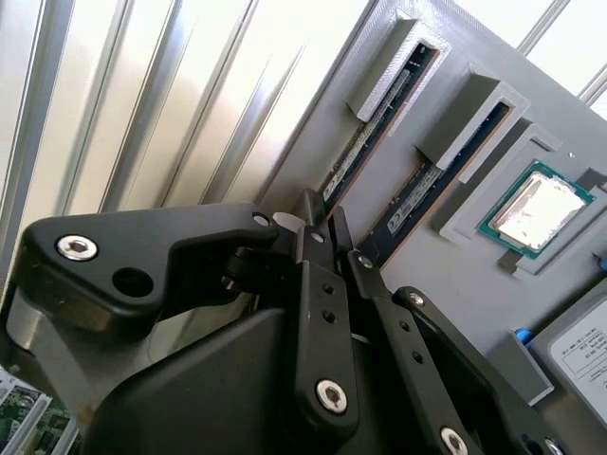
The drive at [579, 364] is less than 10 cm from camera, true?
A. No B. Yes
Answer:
A
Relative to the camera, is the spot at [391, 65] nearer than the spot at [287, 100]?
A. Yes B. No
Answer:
A
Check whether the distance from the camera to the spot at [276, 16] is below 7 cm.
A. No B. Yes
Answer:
A
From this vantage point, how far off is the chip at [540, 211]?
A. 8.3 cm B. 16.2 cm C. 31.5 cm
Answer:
B
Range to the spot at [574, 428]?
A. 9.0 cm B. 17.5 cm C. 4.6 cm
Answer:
B
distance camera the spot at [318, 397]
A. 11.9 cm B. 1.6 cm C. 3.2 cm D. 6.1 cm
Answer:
D
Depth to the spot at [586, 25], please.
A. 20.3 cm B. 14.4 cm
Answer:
B
